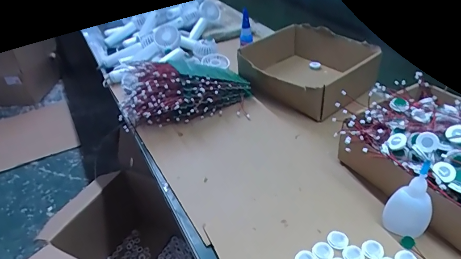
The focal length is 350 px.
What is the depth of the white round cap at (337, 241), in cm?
39.8
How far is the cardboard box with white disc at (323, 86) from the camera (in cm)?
67.0
